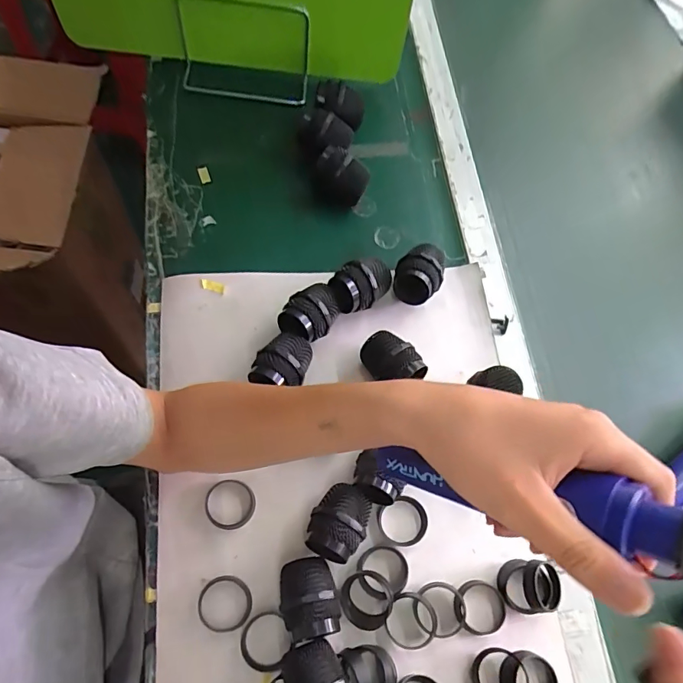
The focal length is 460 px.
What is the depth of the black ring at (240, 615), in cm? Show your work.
Edges: (224, 574), (224, 633)
Actual span: about 4.9 cm
Span in pixels = 633 - 574 = 59 px
Depth = focal length * actual span / span in pixels = 460 * 4.9 / 59 = 38.2 cm
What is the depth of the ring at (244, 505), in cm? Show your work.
Edges: (203, 503), (256, 503)
Actual span: about 4.7 cm
Span in pixels = 256 - 203 = 53 px
Depth = focal length * actual span / span in pixels = 460 * 4.7 / 53 = 40.8 cm
